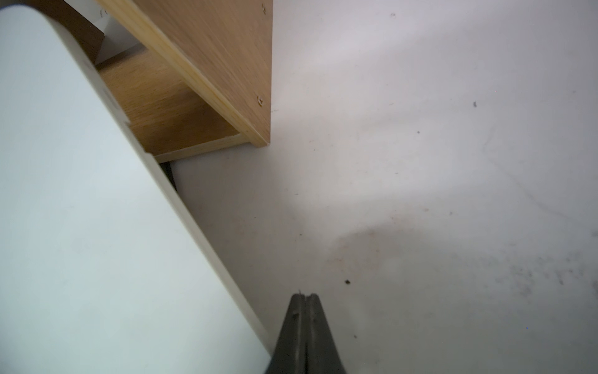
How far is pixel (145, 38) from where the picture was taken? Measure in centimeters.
Around 8.3 cm.

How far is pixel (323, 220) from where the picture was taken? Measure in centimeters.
Around 13.6 cm.

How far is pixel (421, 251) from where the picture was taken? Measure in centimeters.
Around 11.3 cm.

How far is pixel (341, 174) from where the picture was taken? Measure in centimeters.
Around 14.0 cm.

